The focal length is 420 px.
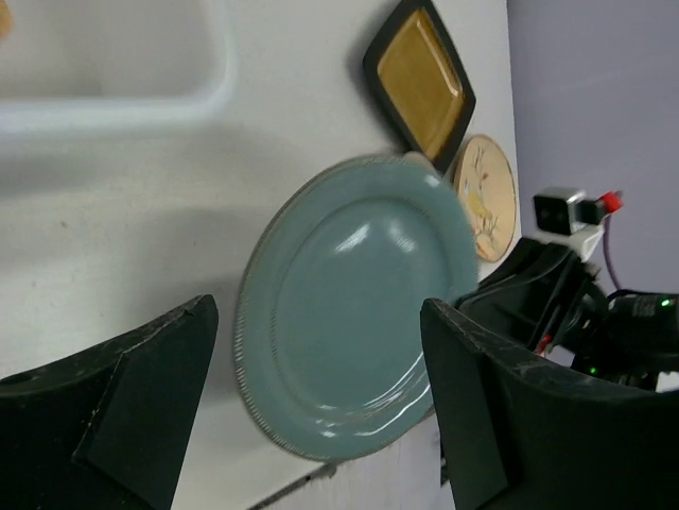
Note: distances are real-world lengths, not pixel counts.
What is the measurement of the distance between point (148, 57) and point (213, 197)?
0.385 feet

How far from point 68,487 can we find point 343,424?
0.745 ft

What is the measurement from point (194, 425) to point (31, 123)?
261mm

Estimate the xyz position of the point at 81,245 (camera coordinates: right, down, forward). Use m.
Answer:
(-0.175, -0.009, 0.288)

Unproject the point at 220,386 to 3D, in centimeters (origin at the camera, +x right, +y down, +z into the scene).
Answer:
(-9.6, 11.0, 36.0)

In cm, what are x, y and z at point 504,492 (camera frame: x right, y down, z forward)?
(3.3, 4.4, 7.8)

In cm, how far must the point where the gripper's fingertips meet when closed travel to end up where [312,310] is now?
11.1

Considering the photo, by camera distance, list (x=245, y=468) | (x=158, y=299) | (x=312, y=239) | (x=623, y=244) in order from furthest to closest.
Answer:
1. (x=623, y=244)
2. (x=245, y=468)
3. (x=158, y=299)
4. (x=312, y=239)

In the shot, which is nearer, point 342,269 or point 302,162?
point 342,269

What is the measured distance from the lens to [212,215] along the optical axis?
1.175 ft

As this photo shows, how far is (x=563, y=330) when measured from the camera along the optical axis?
0.354 m

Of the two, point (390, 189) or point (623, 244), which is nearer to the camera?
point (390, 189)

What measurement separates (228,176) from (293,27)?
7.06 inches

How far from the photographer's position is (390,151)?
527 mm

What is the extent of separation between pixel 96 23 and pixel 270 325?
0.253 meters

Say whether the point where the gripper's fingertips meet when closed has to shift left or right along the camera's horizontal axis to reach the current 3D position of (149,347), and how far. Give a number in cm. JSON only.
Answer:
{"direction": "left", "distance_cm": 3.8}

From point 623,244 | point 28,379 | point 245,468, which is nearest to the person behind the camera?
point 28,379

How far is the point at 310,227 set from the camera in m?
0.237

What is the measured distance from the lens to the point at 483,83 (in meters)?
0.700

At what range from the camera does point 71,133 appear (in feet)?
0.588

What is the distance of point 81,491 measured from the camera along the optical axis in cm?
7.5

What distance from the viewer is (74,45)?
286 millimetres

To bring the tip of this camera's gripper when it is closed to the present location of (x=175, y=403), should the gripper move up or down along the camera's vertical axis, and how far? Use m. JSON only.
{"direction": "down", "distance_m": 0.023}

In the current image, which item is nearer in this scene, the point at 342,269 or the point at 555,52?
the point at 342,269

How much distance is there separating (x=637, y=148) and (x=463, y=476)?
82.0 centimetres

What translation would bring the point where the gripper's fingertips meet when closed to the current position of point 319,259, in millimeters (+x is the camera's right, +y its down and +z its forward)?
(-2, -16, 106)

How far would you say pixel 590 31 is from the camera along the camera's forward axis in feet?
2.426
